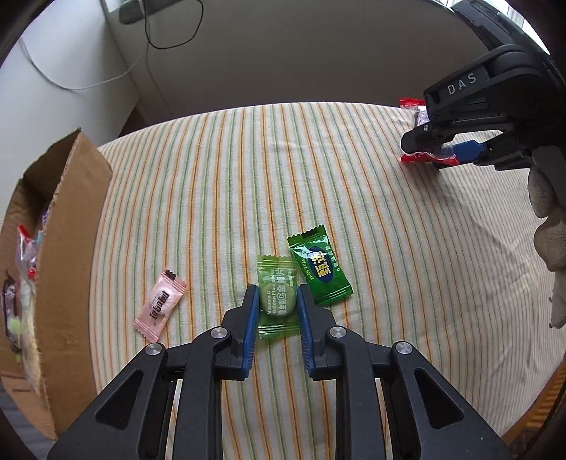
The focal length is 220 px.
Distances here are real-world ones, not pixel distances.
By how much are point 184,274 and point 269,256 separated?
57 mm

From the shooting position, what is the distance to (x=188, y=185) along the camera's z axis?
15.6 centimetres

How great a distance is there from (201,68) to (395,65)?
54.1cm

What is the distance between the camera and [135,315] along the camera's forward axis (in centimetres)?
12.0

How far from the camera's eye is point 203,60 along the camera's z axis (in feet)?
1.289

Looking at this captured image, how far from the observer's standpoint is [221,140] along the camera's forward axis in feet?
0.568

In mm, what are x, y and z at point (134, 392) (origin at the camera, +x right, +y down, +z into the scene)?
(-48, 52, 45)

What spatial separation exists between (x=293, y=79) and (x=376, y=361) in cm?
62.9

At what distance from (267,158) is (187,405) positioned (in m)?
0.162

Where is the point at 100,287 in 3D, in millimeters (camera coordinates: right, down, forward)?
(-142, 42, 127)

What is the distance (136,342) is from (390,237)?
0.190 metres

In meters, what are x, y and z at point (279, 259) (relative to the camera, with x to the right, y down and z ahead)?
(0.001, 0.014, 0.127)

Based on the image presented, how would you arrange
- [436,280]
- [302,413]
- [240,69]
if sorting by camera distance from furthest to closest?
1. [240,69]
2. [436,280]
3. [302,413]

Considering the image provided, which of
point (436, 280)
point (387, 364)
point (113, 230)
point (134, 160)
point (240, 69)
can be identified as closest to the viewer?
point (387, 364)

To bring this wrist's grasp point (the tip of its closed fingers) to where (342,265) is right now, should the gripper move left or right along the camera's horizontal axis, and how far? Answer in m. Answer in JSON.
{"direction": "right", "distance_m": 0.040}

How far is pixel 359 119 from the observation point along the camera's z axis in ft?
0.600

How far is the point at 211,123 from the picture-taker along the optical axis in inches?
7.22

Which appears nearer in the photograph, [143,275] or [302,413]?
[302,413]

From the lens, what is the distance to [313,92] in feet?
1.723

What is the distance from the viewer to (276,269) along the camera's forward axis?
121 millimetres

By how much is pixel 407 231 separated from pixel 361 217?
0.123 feet

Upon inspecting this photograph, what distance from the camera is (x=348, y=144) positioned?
16.9 cm

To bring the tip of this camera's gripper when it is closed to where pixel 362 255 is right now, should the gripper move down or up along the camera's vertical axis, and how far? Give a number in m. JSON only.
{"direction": "up", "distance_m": 0.022}

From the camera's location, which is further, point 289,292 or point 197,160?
point 197,160

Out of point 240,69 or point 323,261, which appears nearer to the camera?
point 323,261

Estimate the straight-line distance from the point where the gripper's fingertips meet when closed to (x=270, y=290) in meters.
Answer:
0.019

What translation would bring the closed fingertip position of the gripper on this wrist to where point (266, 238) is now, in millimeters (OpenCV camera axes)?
(-7, -33, 9)
